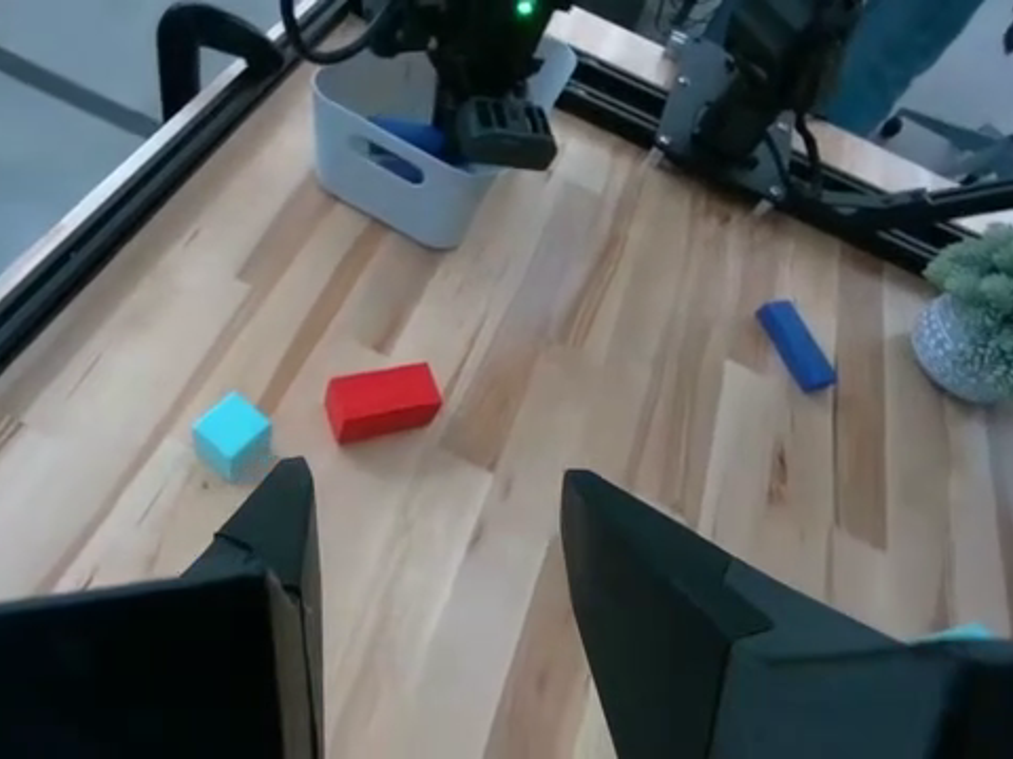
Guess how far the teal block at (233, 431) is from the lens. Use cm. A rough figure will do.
Estimated at 36 cm.
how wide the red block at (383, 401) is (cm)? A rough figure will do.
About 4 cm.
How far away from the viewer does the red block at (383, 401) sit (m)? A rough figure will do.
Close to 0.39 m.
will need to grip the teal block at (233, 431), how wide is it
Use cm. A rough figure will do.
4 cm, roughly.
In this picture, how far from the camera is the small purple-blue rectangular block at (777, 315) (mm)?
529 mm, roughly.
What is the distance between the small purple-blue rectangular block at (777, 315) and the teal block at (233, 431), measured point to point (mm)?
About 416 mm apart.
